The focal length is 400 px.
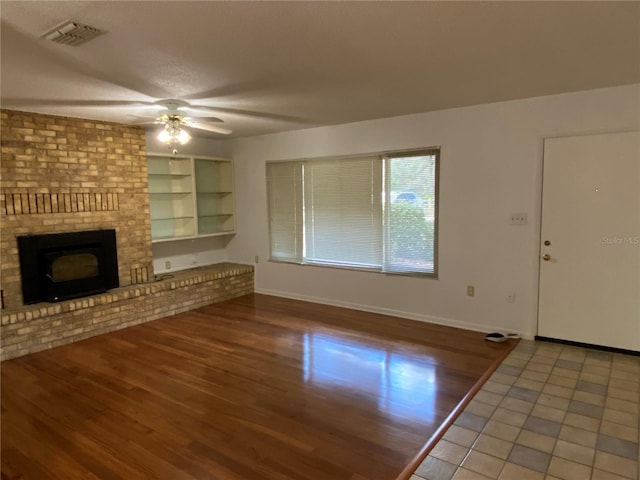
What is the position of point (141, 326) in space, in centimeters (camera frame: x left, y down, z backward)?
(206, 100, -467)

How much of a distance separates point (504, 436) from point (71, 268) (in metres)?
4.35

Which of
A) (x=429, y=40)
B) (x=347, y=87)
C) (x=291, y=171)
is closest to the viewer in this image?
(x=429, y=40)

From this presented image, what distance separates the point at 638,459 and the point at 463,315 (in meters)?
2.25

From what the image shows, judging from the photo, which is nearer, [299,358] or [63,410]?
[63,410]

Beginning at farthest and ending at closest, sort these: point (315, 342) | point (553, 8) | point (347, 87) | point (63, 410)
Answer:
point (315, 342)
point (347, 87)
point (63, 410)
point (553, 8)

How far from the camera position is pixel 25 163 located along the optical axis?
4.03 meters

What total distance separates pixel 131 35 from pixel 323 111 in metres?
2.30

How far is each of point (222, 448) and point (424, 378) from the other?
1.64m

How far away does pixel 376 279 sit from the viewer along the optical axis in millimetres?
4980

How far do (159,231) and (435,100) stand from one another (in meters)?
3.94

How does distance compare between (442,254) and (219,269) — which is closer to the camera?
(442,254)

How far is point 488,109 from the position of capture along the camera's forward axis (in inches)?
159

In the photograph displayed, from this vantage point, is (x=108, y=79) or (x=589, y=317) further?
(x=589, y=317)

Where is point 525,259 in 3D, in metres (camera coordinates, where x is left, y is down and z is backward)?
(-2.03, 0.19, -3.98)

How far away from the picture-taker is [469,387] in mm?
3041

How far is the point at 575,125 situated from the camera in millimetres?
3637

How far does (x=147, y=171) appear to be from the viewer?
5195mm

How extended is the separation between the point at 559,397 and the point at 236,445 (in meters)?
2.25

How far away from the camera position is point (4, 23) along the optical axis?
2.02m

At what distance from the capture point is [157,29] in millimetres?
2133

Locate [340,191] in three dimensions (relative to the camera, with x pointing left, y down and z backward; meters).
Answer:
(-0.26, -0.62, -5.20)

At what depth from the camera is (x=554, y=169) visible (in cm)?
376
